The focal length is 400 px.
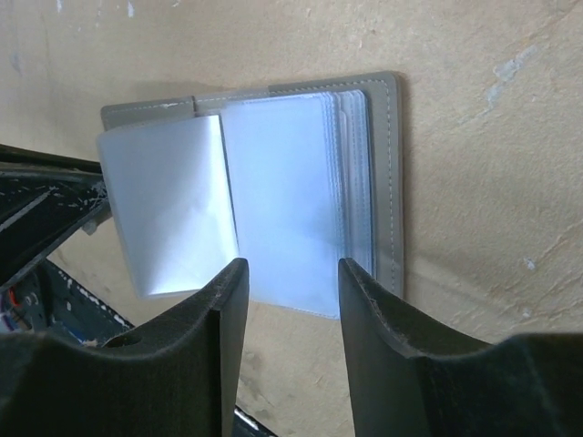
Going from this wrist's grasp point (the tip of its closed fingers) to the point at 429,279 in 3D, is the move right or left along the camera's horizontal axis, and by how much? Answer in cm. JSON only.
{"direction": "right", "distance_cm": 5.5}

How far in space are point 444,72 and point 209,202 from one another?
0.388 ft

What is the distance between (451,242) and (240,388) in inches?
7.02

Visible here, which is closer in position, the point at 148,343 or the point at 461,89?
the point at 148,343

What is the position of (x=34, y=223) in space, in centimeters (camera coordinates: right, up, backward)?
(-12.4, -0.2, -19.1)

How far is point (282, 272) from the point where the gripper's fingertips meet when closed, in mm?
37

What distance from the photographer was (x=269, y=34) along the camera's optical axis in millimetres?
166

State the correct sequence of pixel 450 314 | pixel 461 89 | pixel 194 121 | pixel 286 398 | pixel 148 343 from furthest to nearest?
pixel 286 398, pixel 194 121, pixel 450 314, pixel 461 89, pixel 148 343

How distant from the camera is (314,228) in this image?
16.9cm

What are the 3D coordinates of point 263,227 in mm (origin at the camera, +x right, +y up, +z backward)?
(-13, -4, -185)

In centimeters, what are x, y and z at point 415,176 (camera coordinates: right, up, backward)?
(4.7, 1.6, -14.8)

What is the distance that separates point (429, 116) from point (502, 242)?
51 millimetres

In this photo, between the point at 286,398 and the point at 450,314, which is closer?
the point at 450,314

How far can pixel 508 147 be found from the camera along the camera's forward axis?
5.02 inches

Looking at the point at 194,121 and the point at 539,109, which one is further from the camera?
the point at 194,121

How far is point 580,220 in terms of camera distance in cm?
12.2

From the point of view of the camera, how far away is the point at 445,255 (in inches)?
5.94

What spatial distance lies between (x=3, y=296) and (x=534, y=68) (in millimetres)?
583

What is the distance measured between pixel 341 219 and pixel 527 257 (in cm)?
6.8

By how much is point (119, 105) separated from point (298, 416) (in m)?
0.215

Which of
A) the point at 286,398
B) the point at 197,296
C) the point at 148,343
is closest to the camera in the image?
the point at 148,343

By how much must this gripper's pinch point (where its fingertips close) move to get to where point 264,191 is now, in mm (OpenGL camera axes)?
(-13, 30, -29)

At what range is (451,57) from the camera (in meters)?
0.129

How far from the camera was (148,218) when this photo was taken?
0.649ft

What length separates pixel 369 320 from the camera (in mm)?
88

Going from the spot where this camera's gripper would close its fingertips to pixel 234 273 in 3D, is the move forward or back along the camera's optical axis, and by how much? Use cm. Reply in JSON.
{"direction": "back", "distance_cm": 2.6}

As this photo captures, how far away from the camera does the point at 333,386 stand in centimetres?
20.9
